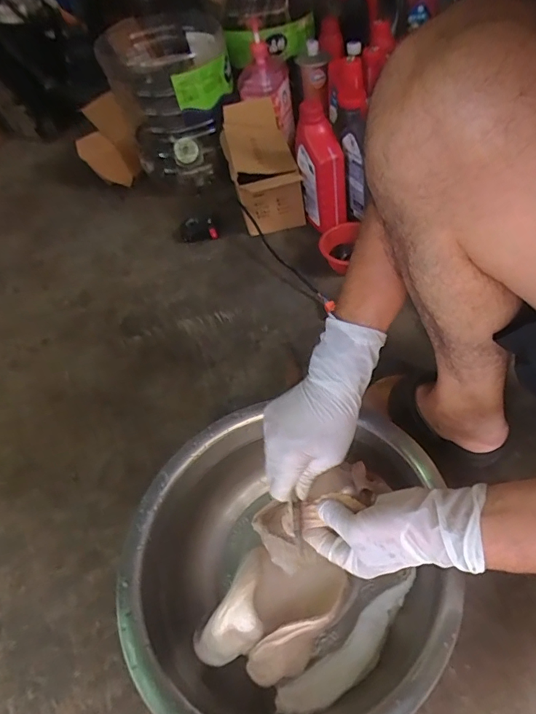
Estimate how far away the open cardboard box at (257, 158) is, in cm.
91.6
